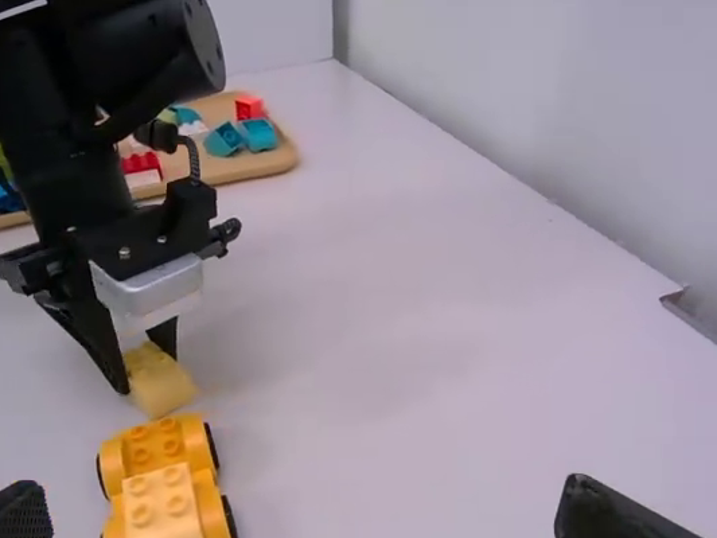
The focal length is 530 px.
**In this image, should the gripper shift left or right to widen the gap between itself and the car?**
right

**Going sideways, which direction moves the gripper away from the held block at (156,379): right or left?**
right

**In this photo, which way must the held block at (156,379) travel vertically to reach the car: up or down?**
down

